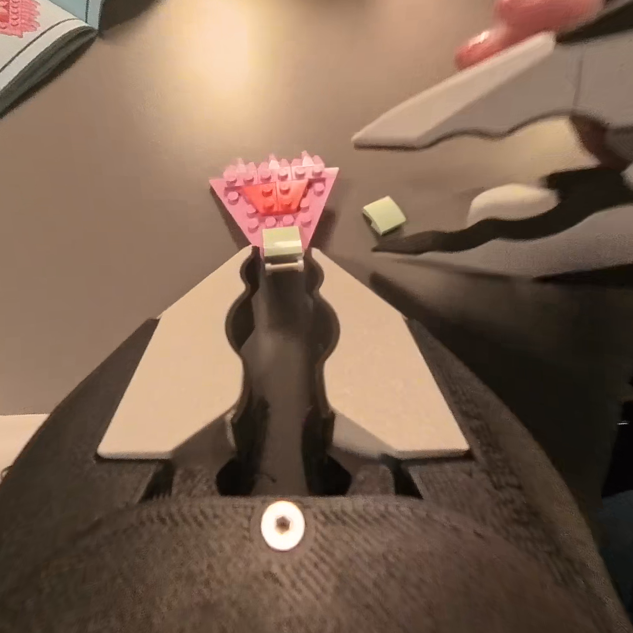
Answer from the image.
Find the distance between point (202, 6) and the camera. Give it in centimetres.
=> 18.5 centimetres
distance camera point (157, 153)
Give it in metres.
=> 0.160 metres
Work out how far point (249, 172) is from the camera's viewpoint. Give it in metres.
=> 0.157 metres
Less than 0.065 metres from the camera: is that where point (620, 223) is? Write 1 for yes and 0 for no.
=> 0
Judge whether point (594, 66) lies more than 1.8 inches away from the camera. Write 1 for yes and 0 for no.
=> 1
